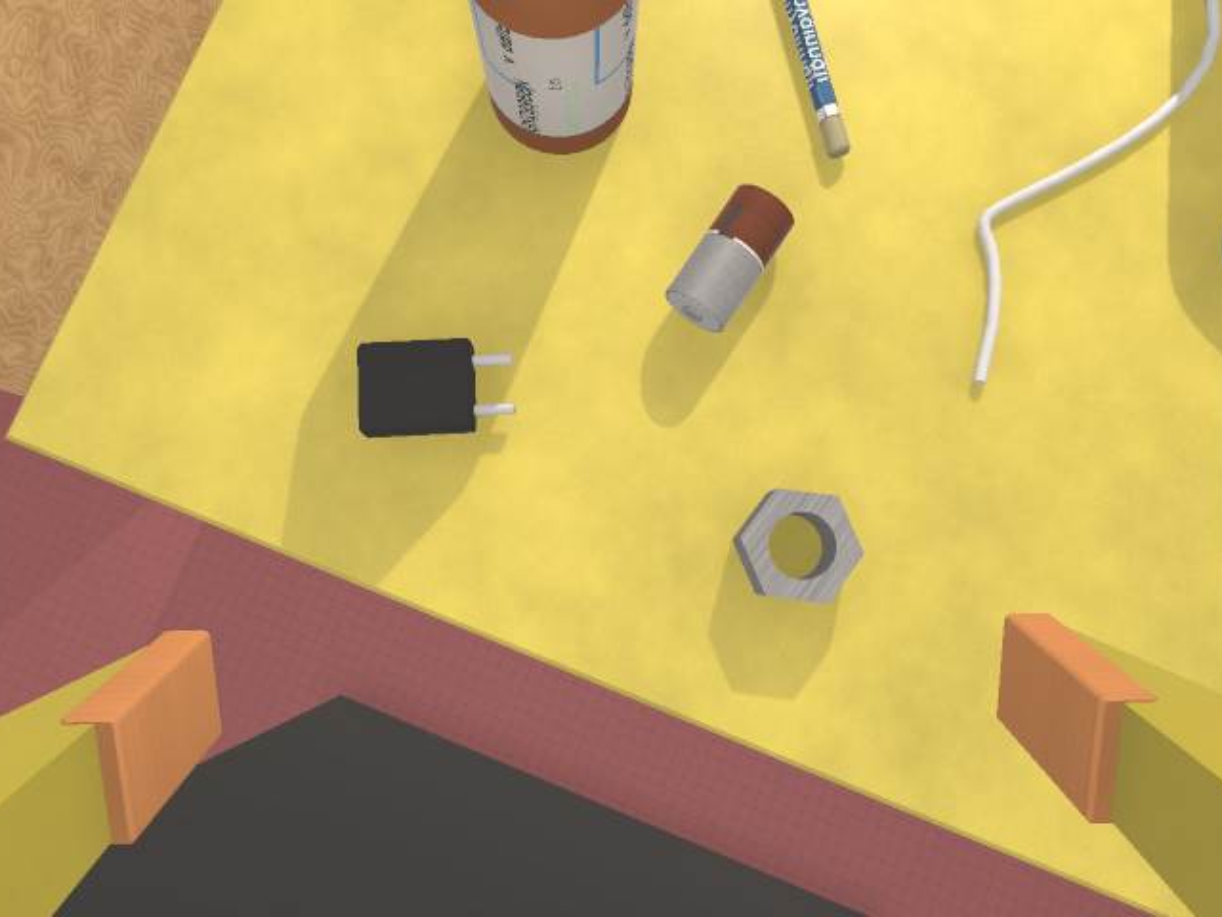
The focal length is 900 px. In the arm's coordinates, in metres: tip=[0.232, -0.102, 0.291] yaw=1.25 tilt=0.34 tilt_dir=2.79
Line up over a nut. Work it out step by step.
Nut: pixel (829, 532)
Going straight down, the gripper lands at: (600, 608)
Error right in the image: about 0.083 m
Error up in the image: about 0.026 m
Image right, in the arm's axes = (cos(yaw), sin(yaw)) = (cos(1.25), sin(1.25)) = (0.315, 0.949)
Image up, in the arm's axes = (-sin(yaw), cos(yaw)) = (-0.949, 0.315)
Move = error right * image right + error up * image up = 0.083 * (0.315, 0.949) + 0.026 * (-0.949, 0.315) = (0.001, 0.087) m
Goal = tip + move = (0.232, -0.102) + (0.001, 0.087) = (0.233, -0.015) m
Distance to move = sqrt(0.001^2 + 0.087^2) = 0.087 m
Lined up already (within 0.02 m)? 0.087 >= 0.02, so no
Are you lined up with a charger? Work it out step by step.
Charger: pixel (422, 386)
Going straight down, the gripper lands at: (600, 608)
Error right in the image: about -0.063 m
Error up in the image: about 0.082 m
Image right, in the arm's axes = (cos(yaw), sin(yaw)) = (cos(1.25), sin(1.25)) = (0.315, 0.949)
Image up, in the arm's axes = (-sin(yaw), cos(yaw)) = (-0.949, 0.315)
Move = error right * image right + error up * image up = -0.063 * (0.315, 0.949) + 0.082 * (-0.949, 0.315) = (-0.098, -0.034) m
Goal = tip + move = (0.232, -0.102) + (-0.098, -0.034) = (0.134, -0.136) m
Distance to move = sqrt((-0.098)^2 + (-0.034)^2) = 0.104 m
Lined up (within 0.02 m)? 0.104 >= 0.02, so no
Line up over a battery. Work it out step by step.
Battery: pixel (730, 258)
Going straight down, the gripper lands at: (600, 608)
Error right in the image: about 0.050 m
Error up in the image: about 0.126 m
Image right, in the arm's axes = (cos(yaw), sin(yaw)) = (cos(1.25), sin(1.25)) = (0.315, 0.949)
Image up, in the arm's axes = (-sin(yaw), cos(yaw)) = (-0.949, 0.315)
Move = error right * image right + error up * image up = 0.050 * (0.315, 0.949) + 0.126 * (-0.949, 0.315) = (-0.104, 0.087) m
Goal = tip + move = (0.232, -0.102) + (-0.104, 0.087) = (0.128, -0.015) m
Distance to move = sqrt((-0.104)^2 + 0.087^2) = 0.136 m
Lined up already (within 0.02 m)? 0.136 >= 0.02, so no
